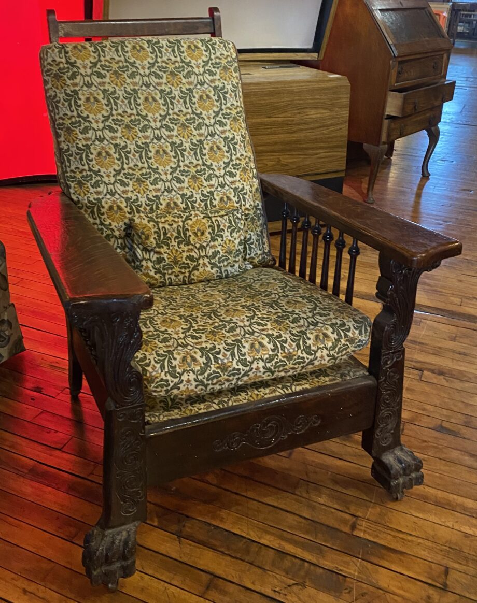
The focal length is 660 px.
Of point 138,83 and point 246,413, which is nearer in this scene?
point 246,413

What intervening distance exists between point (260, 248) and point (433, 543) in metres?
0.83

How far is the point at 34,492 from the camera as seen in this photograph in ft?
5.21

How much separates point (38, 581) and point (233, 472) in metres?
0.53

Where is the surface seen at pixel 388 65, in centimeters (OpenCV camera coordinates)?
(75, -119, 331)

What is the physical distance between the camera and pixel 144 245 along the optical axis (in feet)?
5.33

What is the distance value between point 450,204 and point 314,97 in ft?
3.64

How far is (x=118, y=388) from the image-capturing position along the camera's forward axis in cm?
121

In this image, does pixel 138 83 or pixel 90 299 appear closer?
pixel 90 299

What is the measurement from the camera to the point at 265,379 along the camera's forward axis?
1409 millimetres

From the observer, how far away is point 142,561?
4.61ft

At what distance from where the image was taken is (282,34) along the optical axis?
338 centimetres

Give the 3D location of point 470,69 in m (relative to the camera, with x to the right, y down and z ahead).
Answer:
(2.85, -2.85, 8.11)

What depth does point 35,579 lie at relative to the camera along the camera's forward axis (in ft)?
4.44

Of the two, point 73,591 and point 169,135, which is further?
point 169,135

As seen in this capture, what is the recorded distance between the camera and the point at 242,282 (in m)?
1.63

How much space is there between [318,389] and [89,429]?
72 centimetres

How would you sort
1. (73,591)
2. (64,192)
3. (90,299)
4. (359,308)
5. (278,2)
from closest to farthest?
(90,299) < (73,591) < (64,192) < (359,308) < (278,2)

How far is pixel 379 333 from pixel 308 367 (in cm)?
18

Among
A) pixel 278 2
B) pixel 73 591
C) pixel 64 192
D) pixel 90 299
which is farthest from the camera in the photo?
pixel 278 2

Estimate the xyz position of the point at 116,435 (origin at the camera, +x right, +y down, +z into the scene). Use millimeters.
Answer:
(-230, 254, 1249)

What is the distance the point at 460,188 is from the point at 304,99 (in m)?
1.41

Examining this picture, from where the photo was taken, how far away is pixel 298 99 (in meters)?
2.97
